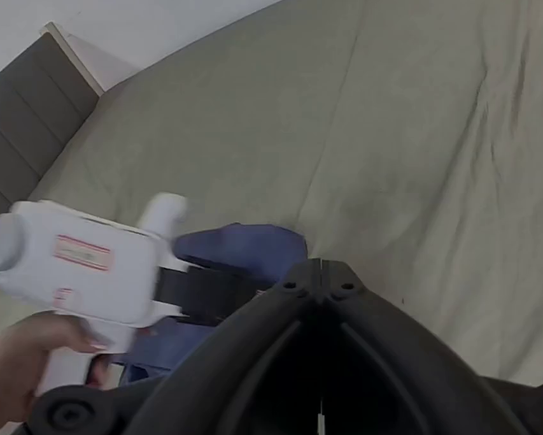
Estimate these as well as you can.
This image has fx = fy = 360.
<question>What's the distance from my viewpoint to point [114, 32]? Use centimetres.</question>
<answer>approximately 118.9 centimeters</answer>
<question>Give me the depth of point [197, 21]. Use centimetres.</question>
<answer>approximately 111.9 centimeters</answer>
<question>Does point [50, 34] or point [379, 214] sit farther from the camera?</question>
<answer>point [50, 34]</answer>
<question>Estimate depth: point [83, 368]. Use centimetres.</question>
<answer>approximately 24.8 centimeters</answer>
